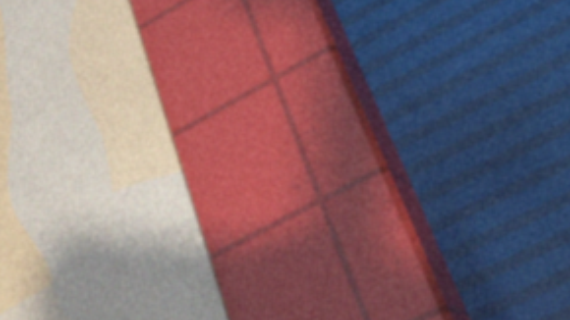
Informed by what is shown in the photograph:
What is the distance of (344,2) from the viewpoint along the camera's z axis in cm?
114.0

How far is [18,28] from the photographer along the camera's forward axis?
0.27 meters

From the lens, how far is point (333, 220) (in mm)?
195

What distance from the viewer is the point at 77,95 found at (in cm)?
24.7

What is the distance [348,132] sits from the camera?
0.656ft

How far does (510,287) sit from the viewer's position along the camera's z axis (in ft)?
2.96
